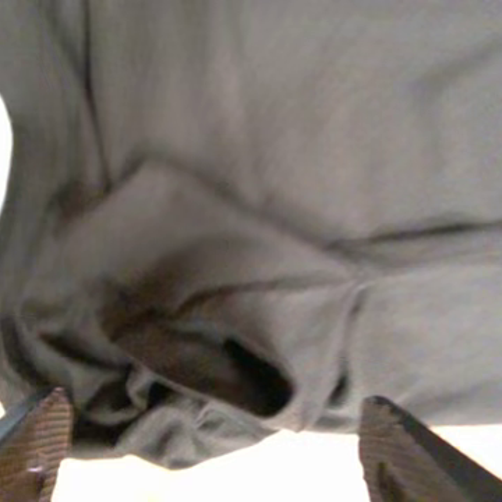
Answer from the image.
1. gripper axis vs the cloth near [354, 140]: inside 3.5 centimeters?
no
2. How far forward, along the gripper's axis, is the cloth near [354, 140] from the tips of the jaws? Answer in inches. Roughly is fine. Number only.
6
